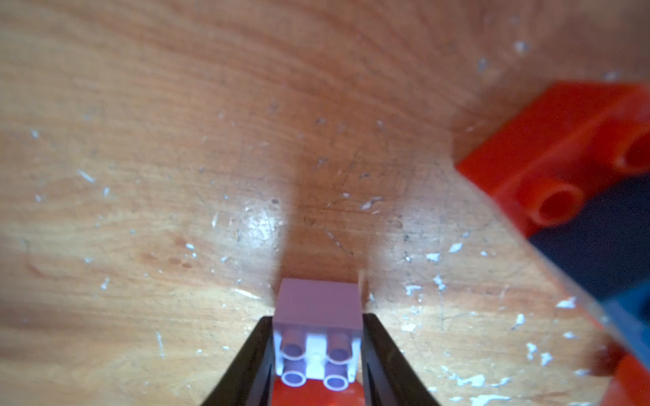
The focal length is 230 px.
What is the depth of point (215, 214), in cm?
8.7
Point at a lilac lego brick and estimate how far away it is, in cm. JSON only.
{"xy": [317, 317], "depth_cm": 8.2}
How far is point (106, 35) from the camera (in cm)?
6.4
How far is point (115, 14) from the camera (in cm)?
6.2
